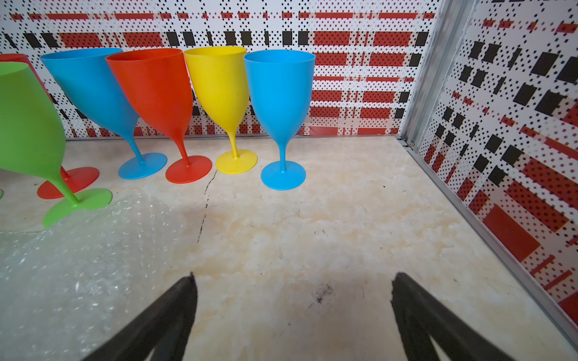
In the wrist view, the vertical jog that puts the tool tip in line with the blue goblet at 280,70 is 9 cm up.
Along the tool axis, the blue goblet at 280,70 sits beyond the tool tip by 18 cm.
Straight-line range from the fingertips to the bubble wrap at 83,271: 26 cm.
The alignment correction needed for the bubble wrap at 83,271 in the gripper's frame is 23 cm left and 10 cm down.
